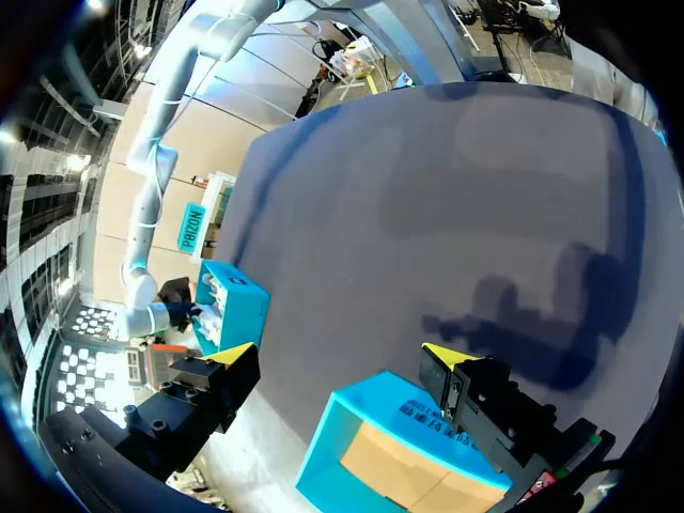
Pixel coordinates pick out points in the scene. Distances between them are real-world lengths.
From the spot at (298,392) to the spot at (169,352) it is 3.71 m.
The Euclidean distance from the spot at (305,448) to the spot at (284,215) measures 0.69 m.
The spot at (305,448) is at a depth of 0.46 m.
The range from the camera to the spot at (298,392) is 0.51 m.
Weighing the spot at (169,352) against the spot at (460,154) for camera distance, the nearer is the spot at (460,154).
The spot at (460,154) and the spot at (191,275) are 2.86 m apart.
